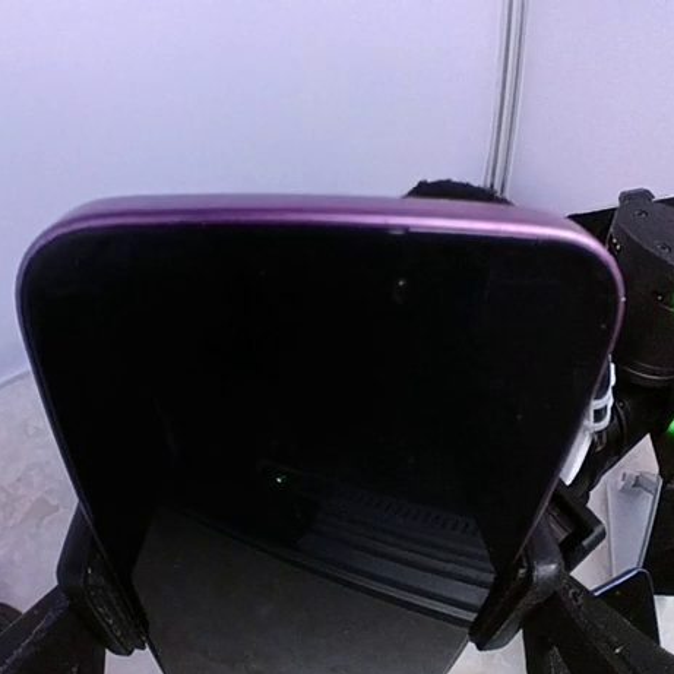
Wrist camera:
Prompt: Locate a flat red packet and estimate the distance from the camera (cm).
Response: I can't see the flat red packet here.

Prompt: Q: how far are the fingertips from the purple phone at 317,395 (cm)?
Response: The Euclidean distance from the gripper fingertips to the purple phone at 317,395 is 5 cm.

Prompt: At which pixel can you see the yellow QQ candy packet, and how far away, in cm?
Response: No yellow QQ candy packet in view, so I can't say.

